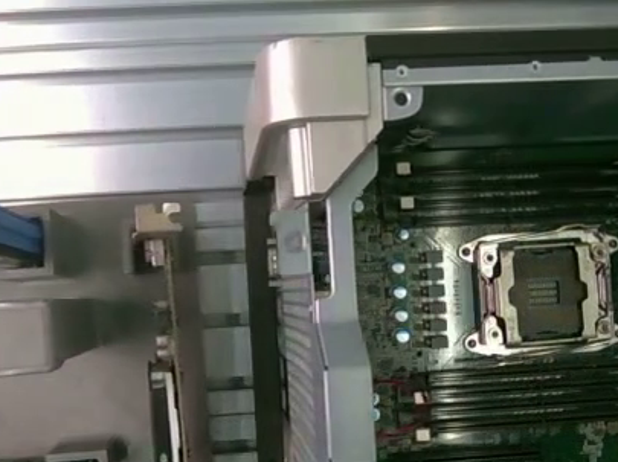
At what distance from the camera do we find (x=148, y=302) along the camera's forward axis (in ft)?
1.182

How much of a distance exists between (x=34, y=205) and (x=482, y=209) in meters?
0.273

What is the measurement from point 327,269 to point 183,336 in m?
0.167

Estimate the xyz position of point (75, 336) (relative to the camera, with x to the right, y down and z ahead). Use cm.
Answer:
(-11.1, 5.0, 27.3)

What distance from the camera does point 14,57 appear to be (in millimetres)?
373

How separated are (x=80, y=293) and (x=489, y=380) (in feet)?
0.839

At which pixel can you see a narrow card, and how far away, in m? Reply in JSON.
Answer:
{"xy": [167, 442], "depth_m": 0.284}

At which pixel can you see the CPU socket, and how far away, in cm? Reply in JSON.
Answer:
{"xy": [543, 291], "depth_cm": 38.4}

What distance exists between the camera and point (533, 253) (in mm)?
385

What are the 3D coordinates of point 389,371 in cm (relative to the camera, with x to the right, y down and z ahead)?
(4.9, 8.5, 36.6)

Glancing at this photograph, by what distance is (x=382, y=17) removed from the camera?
1.357 ft

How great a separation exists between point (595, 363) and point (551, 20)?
0.227 meters

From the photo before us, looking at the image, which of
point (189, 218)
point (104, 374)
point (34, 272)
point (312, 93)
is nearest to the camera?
point (312, 93)

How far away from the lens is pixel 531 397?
37.7 cm

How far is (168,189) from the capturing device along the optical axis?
37.7cm

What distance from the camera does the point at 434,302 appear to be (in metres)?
0.370

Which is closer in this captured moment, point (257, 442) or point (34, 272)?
point (34, 272)

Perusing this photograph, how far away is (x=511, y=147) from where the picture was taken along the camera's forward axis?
0.390 metres

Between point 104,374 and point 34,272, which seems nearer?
point 34,272
